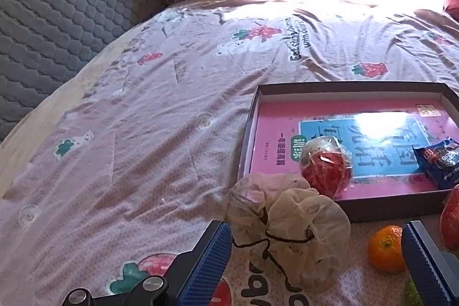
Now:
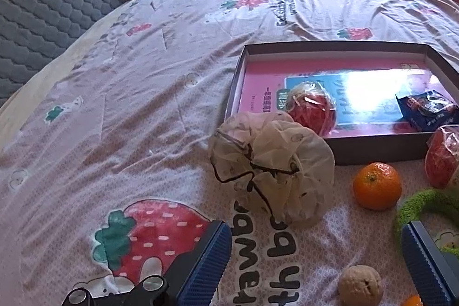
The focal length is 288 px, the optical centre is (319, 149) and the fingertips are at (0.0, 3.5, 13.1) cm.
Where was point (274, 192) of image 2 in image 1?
[289, 261]
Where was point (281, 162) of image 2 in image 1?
[297, 232]
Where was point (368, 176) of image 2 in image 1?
[383, 242]
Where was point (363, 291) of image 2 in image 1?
out of view
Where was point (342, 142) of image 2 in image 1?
[357, 202]
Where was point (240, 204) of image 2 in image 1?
[255, 265]
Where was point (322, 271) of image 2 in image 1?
out of view
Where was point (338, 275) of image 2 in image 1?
out of view
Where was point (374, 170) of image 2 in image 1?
[389, 235]
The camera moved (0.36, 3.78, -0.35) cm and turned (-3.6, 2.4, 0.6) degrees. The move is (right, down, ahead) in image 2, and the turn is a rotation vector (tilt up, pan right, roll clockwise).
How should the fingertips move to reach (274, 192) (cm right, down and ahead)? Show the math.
Match in image 1: (289, 261)
Lens distortion: too large to triangulate
Depth by eye ≈ 20.4 cm
Right of the camera = (x - centre x) × depth / focal length = (274 - 319) × 20.4 / 288 = -3.2 cm
Down from the camera = (y - centre y) × depth / focal length = (192 - 149) × 20.4 / 288 = 3.0 cm
From the fingertips = (right, down, depth) - fingertips = (-3.2, 3.0, 20.4) - (0.0, 3.5, 13.1) = (-3.2, -0.5, 7.3) cm
Between the fingers? no
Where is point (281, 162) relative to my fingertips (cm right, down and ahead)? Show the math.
Match in image 1: (297, 232)
Lens distortion: small
With the camera's turn undone = (297, 232) rotated by (3.6, -2.4, -0.6) degrees = (286, 213)
Disparity in y = 213 - 162 = 51 px
Pixels from centre = 213 - 149 = 64 px
Depth = (focal length × move down - pixels from centre × move ahead) / disparity = (288 × 3.78 - 64 × (-0.35)) / 51 = (1088.64 - (-22.4)) / 51 = 1111.04 / 51 = 21.8 cm
Right of the camera = (x - centre x) × depth / focal length = (281 - 319) × 21.8 / 288 = -2.9 cm
Down from the camera = (y - centre y) × depth / focal length = (162 - 149) × 21.8 / 288 = 1.0 cm
From the fingertips = (right, down, depth) - fingertips = (-2.9, 1.0, 21.8) - (0.0, 3.5, 13.1) = (-2.9, -2.5, 8.7) cm
Between the fingers? no
